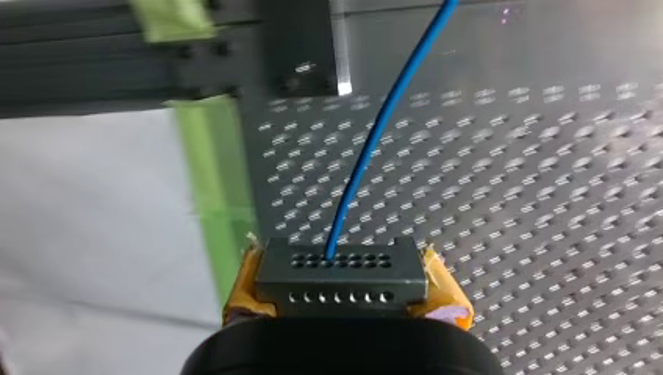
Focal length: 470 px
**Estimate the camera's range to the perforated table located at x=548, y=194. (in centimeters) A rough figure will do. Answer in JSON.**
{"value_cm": 31}

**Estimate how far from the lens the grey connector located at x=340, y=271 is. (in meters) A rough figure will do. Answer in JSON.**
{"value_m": 0.12}

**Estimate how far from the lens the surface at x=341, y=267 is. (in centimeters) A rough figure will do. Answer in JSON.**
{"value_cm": 13}

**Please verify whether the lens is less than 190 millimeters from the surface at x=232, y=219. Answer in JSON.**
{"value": false}

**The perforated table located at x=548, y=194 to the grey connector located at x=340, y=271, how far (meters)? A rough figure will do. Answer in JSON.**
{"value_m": 0.23}

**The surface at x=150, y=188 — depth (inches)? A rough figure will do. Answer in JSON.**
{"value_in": 15}

